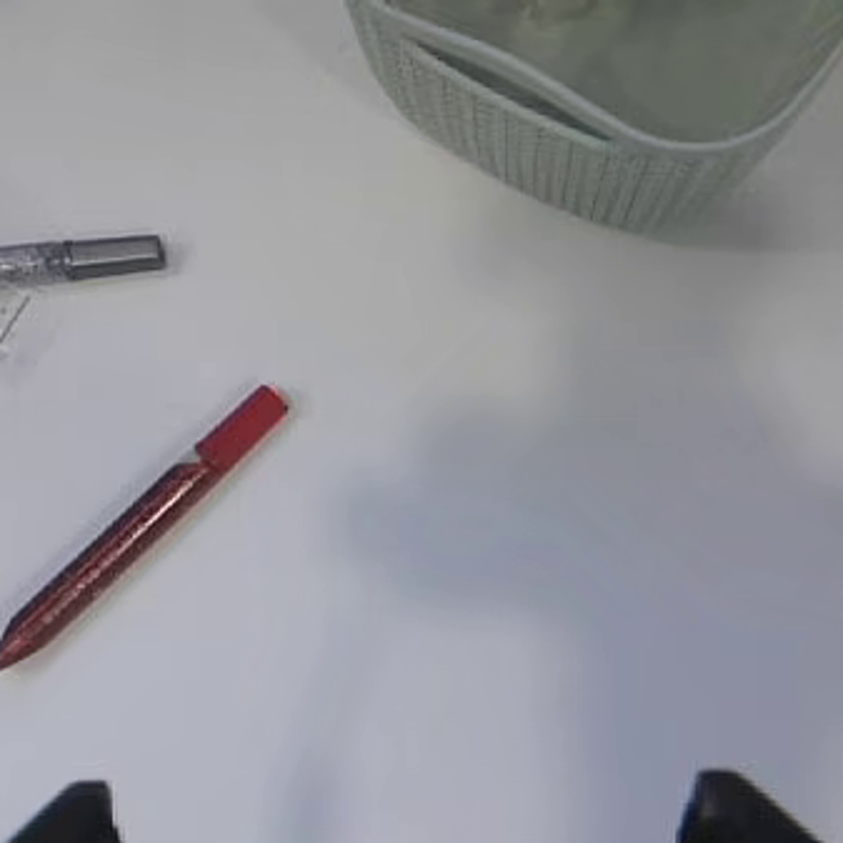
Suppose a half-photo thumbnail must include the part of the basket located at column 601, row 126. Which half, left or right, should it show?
Right.
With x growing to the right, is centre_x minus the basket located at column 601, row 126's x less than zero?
Yes.
